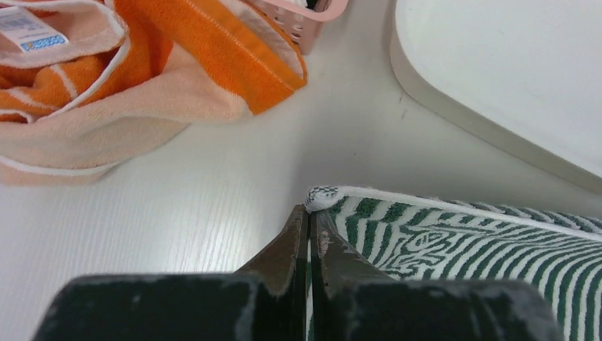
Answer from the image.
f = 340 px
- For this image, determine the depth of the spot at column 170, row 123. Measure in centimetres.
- It's 27.7 cm away.
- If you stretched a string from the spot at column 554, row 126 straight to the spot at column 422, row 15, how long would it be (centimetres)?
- Roughly 18.0 cm.
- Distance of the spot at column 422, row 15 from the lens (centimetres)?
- Maybe 33.6 cm.
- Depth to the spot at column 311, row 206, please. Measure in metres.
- The depth is 0.136 m.
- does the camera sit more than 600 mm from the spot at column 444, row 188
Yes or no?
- No.
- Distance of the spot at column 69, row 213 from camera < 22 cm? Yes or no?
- No.
